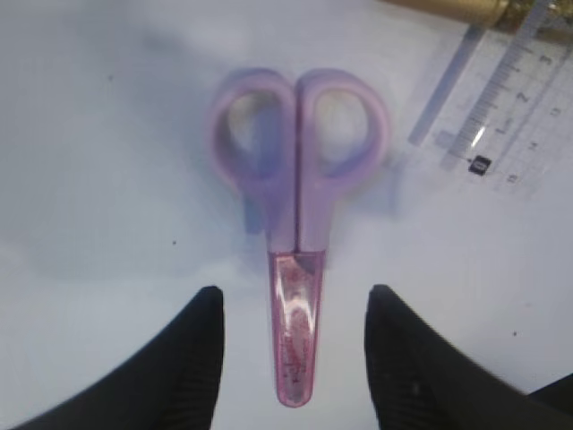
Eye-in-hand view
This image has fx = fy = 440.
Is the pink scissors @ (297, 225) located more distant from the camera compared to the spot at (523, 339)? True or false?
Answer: false
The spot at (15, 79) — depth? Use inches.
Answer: 4.7 in
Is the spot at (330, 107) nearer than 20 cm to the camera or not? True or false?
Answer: true
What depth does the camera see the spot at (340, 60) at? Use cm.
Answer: 12.2 cm
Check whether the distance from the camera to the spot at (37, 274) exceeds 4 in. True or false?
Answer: true
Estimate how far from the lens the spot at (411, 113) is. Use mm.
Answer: 129 mm
